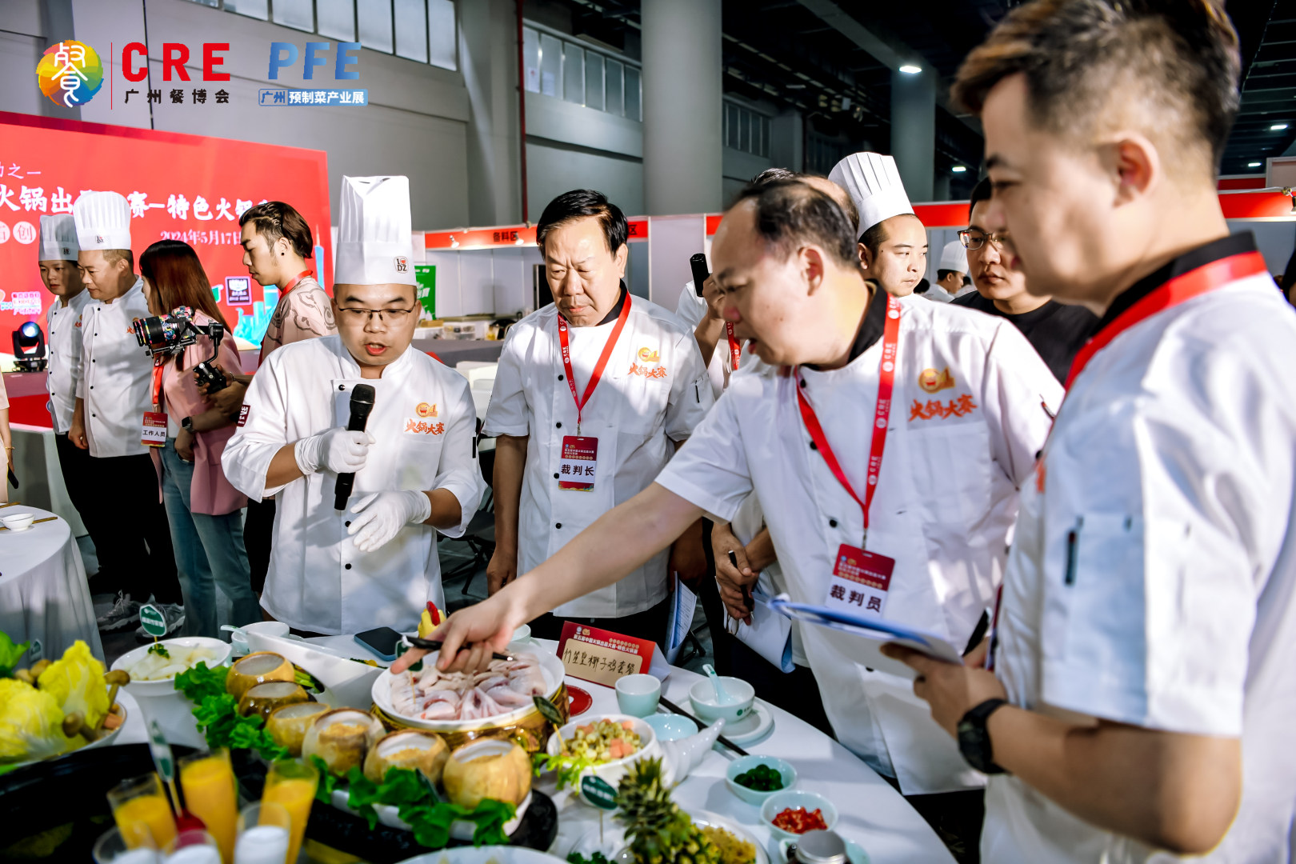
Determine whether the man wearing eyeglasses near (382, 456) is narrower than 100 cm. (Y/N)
Y
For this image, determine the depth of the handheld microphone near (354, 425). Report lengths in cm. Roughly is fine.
roughly 203 cm
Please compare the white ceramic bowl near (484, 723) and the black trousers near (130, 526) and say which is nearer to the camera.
the white ceramic bowl
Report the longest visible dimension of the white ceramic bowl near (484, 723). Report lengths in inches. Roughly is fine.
roughly 10 in
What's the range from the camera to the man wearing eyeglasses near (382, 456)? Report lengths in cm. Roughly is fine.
roughly 227 cm
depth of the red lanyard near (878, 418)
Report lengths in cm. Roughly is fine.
roughly 155 cm
